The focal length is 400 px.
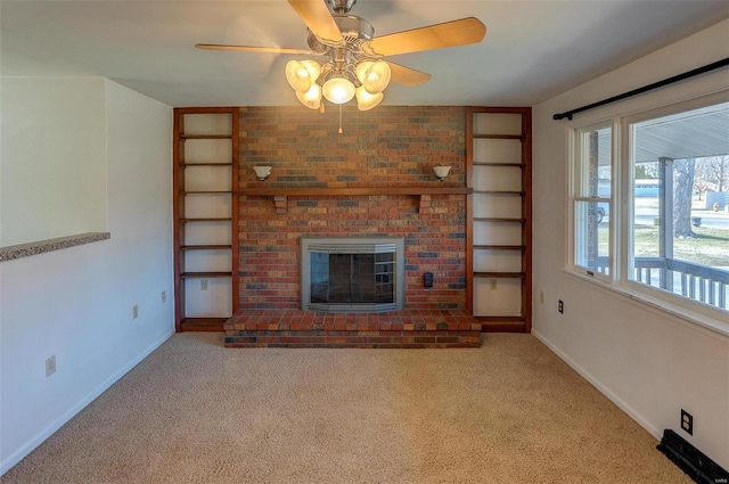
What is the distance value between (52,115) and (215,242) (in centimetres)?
174

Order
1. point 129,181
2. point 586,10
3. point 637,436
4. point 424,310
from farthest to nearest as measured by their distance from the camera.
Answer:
point 424,310, point 129,181, point 637,436, point 586,10

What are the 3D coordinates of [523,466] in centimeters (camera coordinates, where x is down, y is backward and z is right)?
(116, -204, 82)

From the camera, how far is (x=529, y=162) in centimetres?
400

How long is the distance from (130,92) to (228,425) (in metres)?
2.73

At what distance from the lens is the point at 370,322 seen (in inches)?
147

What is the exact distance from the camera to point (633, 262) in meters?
2.65

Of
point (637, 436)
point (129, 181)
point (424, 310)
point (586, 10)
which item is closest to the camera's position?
point (586, 10)

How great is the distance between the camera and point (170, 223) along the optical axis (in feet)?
13.2

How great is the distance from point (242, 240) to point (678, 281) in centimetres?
359

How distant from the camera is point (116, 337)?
309cm

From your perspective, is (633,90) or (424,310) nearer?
(633,90)

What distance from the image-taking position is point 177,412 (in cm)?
258

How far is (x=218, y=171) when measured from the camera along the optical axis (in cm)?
417

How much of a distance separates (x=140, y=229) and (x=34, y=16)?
6.05 feet

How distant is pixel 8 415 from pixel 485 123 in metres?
4.30

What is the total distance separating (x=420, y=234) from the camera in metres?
4.09

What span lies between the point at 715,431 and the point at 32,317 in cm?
368

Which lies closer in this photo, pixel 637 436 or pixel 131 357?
pixel 637 436

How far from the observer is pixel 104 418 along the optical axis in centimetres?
252

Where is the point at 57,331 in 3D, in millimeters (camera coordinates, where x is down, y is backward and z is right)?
(562, -2473, -1916)

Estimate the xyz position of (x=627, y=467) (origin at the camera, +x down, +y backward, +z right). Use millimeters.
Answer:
(1161, -2039, 1351)
